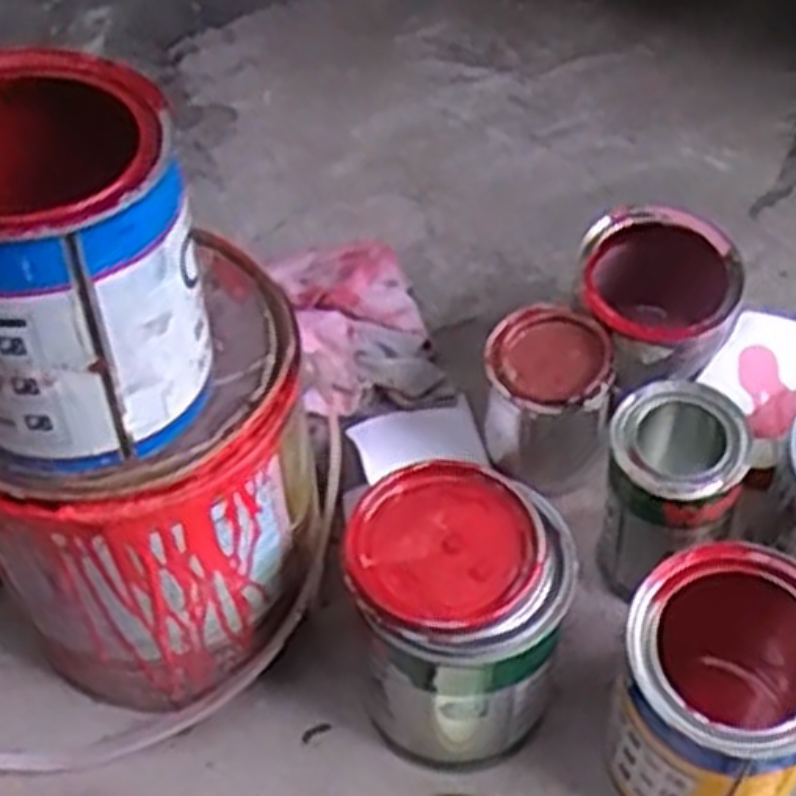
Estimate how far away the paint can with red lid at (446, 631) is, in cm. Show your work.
Edge pixels: (460, 460), (460, 766)
Actual size: about 15.7 cm
Size in pixels = 766 - 460 = 306 px
Focal length: about 1170 px
Depth = focal length * actual size / size in pixels = 1170 * 15.7 / 306 = 60.0 cm
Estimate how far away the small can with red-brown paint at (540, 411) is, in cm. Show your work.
Edge pixels: (548, 304), (549, 496)
Actual size: about 11.6 cm
Size in pixels = sqrt((549 - 548)^2 + (496 - 304)^2) = 192 px
Depth = focal length * actual size / size in pixels = 1170 * 11.6 / 192 = 70.7 cm
